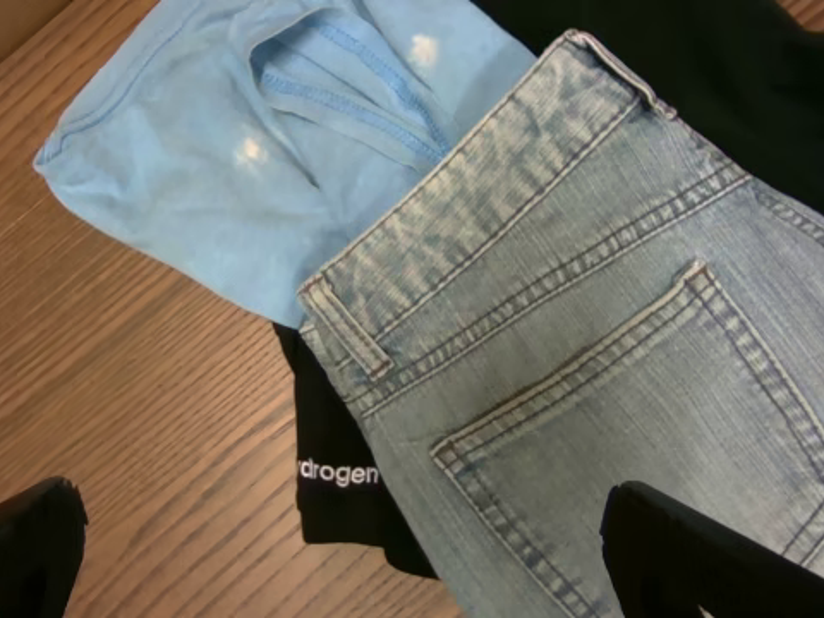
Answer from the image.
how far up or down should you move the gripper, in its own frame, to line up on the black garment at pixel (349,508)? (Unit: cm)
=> 12.1 cm down
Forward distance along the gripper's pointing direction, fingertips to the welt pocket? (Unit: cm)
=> around 11.2 cm
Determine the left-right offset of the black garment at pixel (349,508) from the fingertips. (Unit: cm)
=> 0.3 cm to the right
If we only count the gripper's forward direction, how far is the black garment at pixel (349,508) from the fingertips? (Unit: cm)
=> around 12.4 cm
